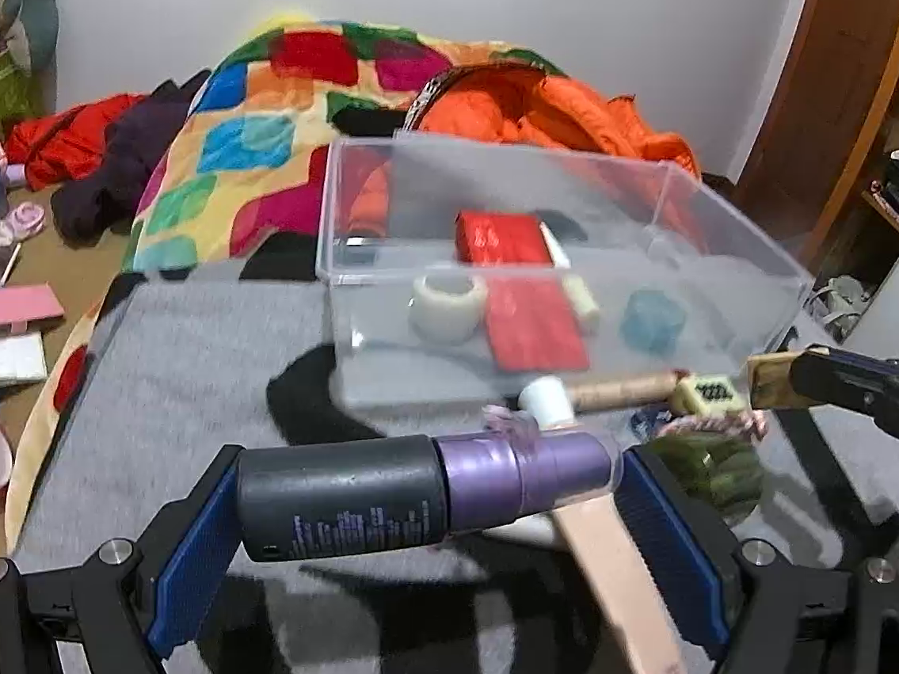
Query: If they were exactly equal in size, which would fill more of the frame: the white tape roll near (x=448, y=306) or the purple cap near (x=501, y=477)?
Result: The purple cap
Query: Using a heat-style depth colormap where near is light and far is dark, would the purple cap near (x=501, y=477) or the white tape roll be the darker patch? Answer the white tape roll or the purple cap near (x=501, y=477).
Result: The white tape roll
